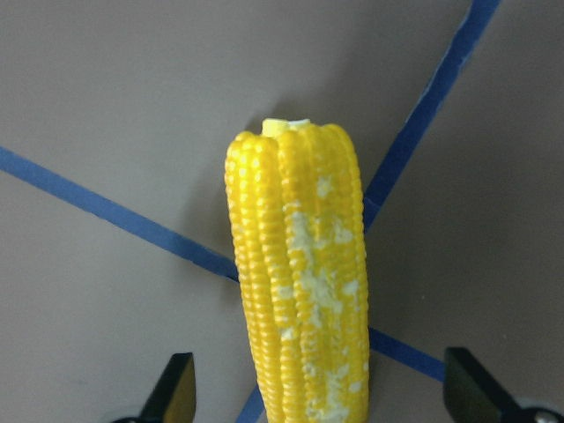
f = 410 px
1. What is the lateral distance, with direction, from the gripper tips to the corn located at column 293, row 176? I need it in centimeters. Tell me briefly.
Estimate: 1cm left.
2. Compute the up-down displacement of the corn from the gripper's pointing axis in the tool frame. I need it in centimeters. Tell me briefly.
You need 7cm up.
